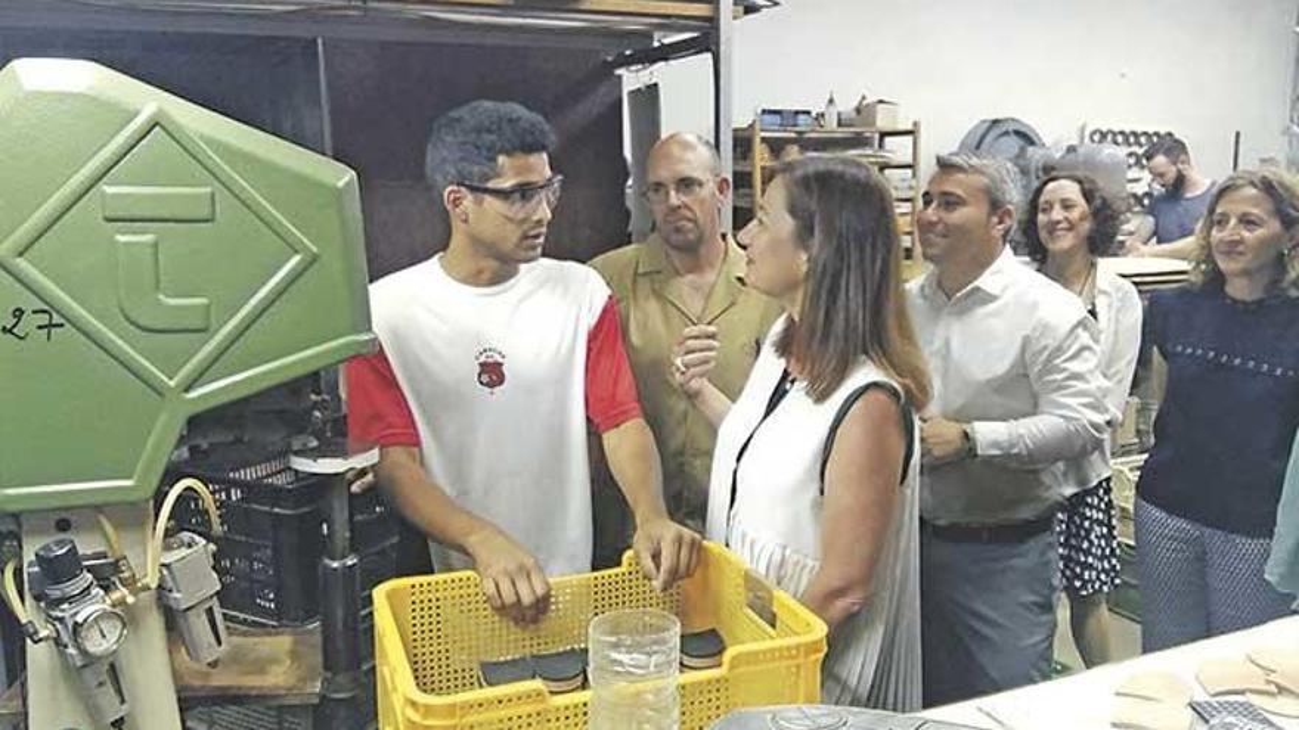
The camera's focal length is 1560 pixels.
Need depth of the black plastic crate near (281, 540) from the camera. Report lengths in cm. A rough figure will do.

268

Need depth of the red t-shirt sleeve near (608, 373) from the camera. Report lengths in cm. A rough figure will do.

252

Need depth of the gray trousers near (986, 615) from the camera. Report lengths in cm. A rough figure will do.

280

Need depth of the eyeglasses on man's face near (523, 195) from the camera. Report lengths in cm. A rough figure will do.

244

